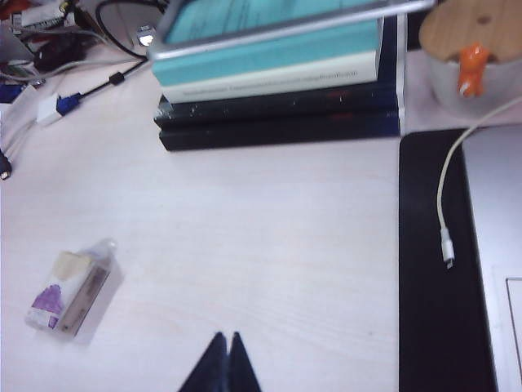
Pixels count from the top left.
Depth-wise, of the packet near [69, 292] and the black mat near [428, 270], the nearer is the black mat.
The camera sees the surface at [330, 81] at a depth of 0.387 metres.
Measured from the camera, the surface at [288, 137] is 0.424 metres away.
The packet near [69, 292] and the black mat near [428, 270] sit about 0.340 metres from each other.
